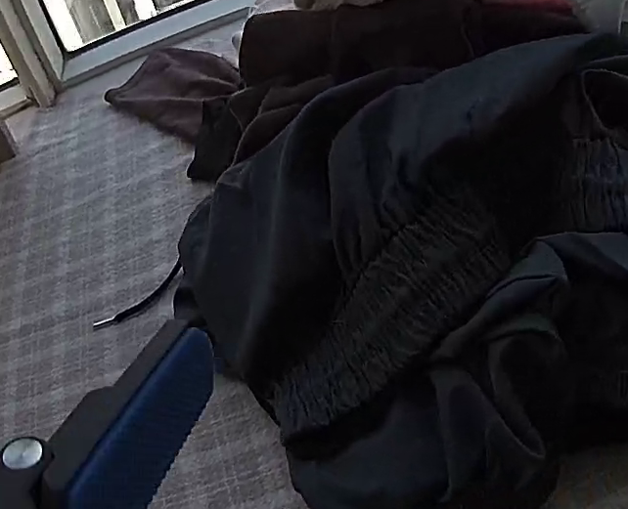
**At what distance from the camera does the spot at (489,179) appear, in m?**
0.262 meters

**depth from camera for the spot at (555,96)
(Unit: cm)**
26.3 centimeters

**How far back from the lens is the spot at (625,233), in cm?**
24.5 centimeters

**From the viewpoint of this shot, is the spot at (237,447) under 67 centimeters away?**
Yes

